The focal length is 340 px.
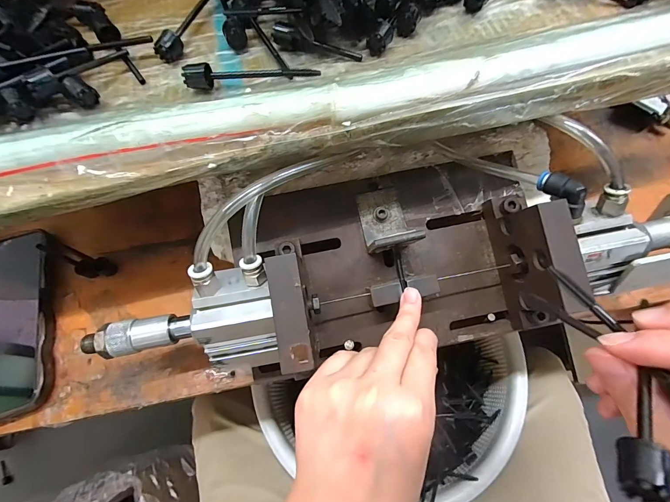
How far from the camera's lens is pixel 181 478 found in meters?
0.526

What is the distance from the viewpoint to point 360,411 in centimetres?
16.1

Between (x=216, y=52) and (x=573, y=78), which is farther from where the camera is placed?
(x=216, y=52)

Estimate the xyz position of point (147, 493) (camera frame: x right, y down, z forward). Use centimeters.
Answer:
(-26.2, 33.8, 48.2)

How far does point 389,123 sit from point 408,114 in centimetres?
1.2

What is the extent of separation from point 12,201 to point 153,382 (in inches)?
6.61

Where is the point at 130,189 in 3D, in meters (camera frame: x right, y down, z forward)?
(-0.123, -0.037, 0.205)

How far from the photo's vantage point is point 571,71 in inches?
8.36

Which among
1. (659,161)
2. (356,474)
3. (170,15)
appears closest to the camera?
(356,474)

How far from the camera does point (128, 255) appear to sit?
0.334 metres

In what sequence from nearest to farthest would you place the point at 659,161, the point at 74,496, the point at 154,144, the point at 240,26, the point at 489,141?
the point at 154,144, the point at 240,26, the point at 489,141, the point at 659,161, the point at 74,496

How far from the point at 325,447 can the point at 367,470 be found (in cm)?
2.2

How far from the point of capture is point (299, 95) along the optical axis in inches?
7.79

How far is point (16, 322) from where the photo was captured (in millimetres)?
361

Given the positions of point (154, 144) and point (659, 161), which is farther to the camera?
point (659, 161)

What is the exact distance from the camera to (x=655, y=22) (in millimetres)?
216

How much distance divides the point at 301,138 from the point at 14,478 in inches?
47.96

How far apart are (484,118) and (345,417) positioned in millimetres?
196

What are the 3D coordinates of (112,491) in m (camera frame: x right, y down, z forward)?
(-0.312, 0.338, 0.485)

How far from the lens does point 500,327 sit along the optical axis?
275 millimetres

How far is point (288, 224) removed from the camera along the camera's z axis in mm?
330

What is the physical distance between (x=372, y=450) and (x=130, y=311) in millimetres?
261
